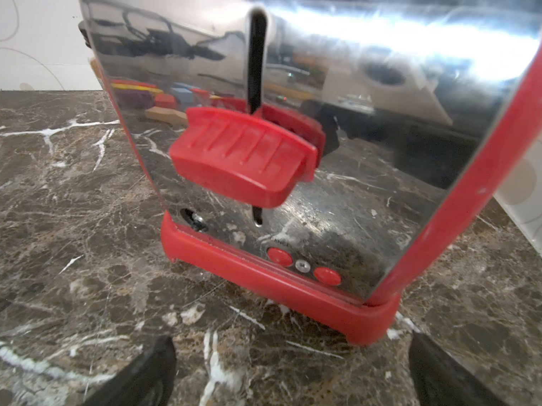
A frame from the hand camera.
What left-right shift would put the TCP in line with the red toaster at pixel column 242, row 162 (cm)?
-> left by 1.4 cm
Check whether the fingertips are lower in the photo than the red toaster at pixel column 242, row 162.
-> yes
